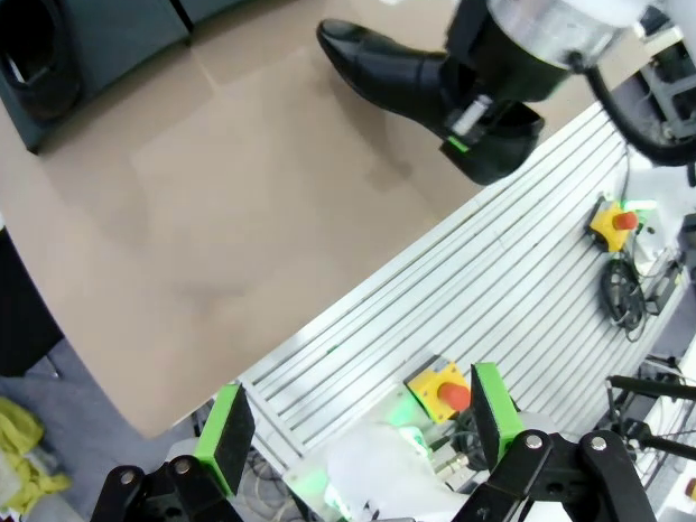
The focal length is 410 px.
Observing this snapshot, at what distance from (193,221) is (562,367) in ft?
2.334

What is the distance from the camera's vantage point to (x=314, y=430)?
58.5cm

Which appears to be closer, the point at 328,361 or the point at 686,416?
the point at 328,361

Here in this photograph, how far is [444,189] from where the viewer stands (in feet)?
1.648

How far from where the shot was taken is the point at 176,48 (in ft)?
1.366

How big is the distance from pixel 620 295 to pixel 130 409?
2.937ft

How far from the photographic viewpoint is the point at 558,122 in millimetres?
566

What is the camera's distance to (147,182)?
0.408 meters

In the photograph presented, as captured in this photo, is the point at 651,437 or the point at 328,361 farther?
the point at 651,437

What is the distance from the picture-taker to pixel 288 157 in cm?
45.1

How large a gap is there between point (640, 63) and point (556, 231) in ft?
1.507

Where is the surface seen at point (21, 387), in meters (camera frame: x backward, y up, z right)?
(-1.060, -0.437, -1.163)

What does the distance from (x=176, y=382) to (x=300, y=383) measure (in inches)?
8.54

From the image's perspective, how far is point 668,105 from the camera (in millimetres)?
1838

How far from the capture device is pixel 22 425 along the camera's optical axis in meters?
0.964

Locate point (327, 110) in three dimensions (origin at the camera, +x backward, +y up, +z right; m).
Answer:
(-0.465, 0.181, -0.025)

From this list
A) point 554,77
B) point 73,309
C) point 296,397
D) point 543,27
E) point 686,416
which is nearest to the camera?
point 543,27

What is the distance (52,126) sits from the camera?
0.328 metres

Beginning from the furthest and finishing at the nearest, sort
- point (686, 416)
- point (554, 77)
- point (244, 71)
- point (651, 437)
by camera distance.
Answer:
1. point (686, 416)
2. point (651, 437)
3. point (244, 71)
4. point (554, 77)

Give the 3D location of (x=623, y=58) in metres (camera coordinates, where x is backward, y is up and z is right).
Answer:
(-0.639, 0.431, 0.576)

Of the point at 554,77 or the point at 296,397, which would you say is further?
the point at 296,397

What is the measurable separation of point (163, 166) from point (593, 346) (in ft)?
2.772

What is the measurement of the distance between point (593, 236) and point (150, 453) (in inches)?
57.72
